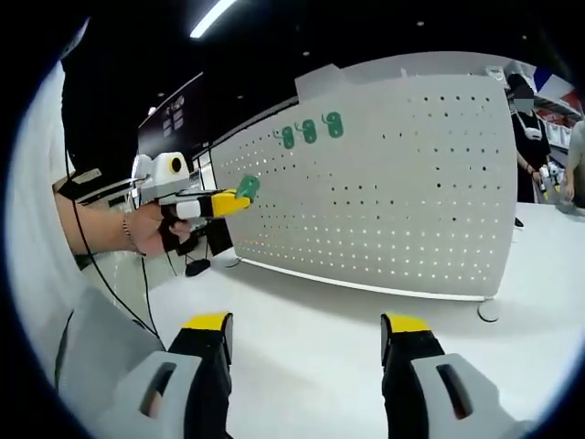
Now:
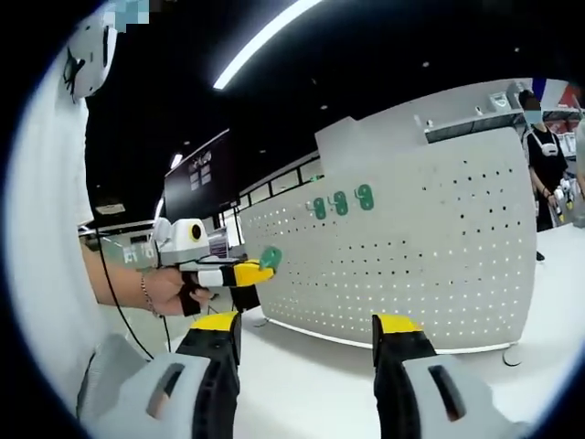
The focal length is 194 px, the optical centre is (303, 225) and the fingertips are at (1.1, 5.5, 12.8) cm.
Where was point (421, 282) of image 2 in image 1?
[391, 214]
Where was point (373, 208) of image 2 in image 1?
[342, 135]
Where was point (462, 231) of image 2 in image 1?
[436, 167]
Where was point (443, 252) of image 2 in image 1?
[415, 187]
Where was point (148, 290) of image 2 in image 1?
[130, 229]
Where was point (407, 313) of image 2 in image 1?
[376, 247]
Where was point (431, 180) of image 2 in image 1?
[404, 111]
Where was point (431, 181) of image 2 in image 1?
[404, 112]
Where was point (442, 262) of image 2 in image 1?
[414, 196]
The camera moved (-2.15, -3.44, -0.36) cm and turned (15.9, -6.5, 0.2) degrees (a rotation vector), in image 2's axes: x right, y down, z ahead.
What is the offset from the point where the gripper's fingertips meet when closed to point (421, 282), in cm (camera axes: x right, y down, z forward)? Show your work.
Match in image 1: (391, 214)
Lens distortion: too large to triangulate
Depth ≈ 26.8 cm
Right of the camera ≈ 19.6 cm
Down from the camera ≈ 9.5 cm
Offset = (right, down, depth) − fingertips = (19.6, 9.5, 26.8) − (1.1, 5.5, 12.8) = (18.5, 4.0, 14.0) cm
Would the fingertips close on that exact spot? no
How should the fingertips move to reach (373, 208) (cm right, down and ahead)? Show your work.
Match in image 1: (342, 135)
Lens distortion: too large to triangulate
Depth ≈ 31.5 cm
Right of the camera ≈ 11.9 cm
Down from the camera ≈ -2.9 cm
Offset = (right, down, depth) − fingertips = (11.9, -2.9, 31.5) − (1.1, 5.5, 12.8) = (10.8, -8.4, 18.7) cm
Would the fingertips close on that exact spot? no
